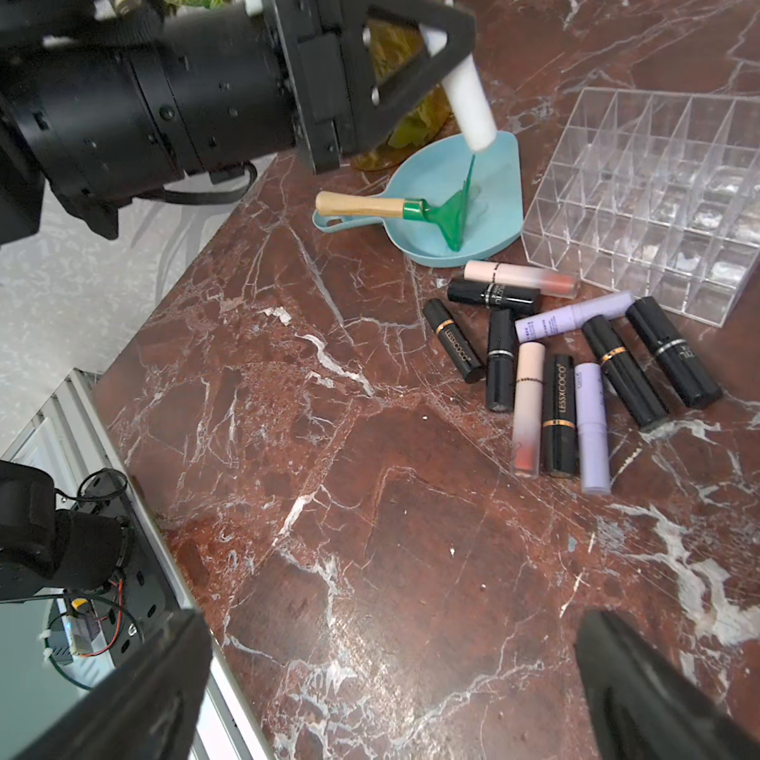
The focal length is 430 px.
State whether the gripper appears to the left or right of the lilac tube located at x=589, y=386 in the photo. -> left
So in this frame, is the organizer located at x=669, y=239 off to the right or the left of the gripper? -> right
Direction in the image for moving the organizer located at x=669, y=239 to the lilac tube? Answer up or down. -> down
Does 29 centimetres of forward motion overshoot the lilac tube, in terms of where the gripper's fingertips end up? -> yes
